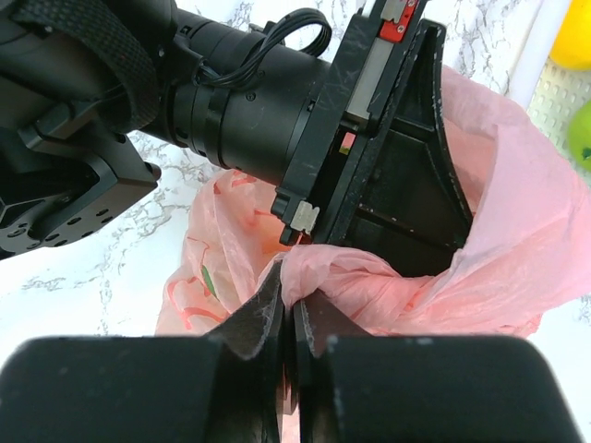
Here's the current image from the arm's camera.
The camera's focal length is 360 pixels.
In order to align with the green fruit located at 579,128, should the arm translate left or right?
right

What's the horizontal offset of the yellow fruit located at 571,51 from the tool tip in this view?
right by 248mm

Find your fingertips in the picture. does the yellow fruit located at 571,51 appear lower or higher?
higher

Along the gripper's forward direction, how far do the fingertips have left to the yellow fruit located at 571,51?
around 237mm

